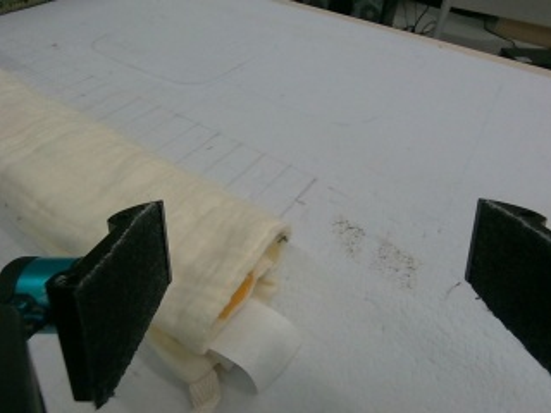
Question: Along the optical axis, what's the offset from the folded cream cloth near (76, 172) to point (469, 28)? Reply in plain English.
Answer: 204.1 centimetres, approximately.

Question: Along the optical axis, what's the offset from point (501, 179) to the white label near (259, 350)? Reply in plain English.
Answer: -8.9 centimetres, approximately.

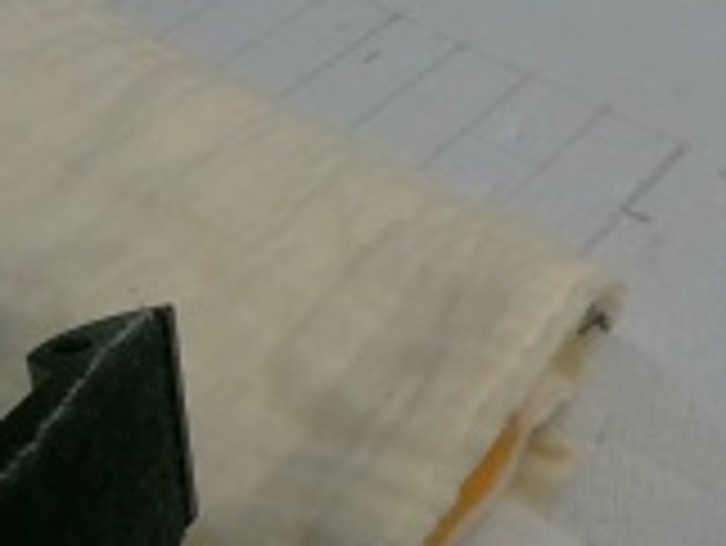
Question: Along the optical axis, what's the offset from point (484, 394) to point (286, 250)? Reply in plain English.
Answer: 2.4 centimetres, approximately.

